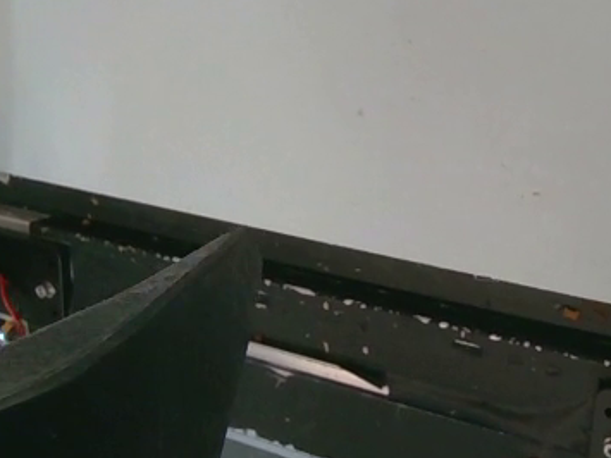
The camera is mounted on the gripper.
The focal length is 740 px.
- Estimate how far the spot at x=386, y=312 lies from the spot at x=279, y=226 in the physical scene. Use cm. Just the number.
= 9.3
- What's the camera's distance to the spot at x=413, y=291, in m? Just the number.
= 0.464
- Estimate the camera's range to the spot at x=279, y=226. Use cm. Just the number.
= 50.8
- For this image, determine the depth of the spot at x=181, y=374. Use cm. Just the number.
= 11.7
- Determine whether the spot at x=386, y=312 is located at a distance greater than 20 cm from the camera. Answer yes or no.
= yes
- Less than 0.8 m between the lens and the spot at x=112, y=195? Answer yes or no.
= yes
